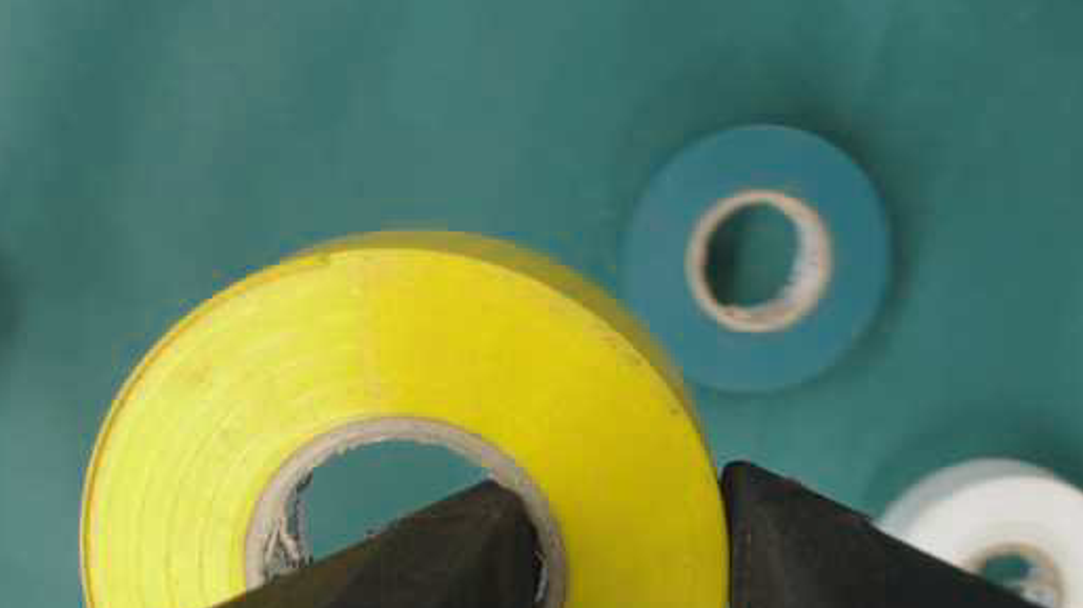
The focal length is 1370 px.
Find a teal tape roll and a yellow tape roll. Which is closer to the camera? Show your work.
Teal tape roll: at (772, 343), depth: about 36.1 cm
Yellow tape roll: at (377, 337), depth: about 13.3 cm
Comparison: 13.3 < 36.1
Closer: yellow tape roll
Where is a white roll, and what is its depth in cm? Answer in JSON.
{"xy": [983, 512], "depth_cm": 38.3}
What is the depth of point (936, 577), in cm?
11.0
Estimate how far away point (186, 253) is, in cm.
35.1
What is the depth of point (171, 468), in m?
0.139
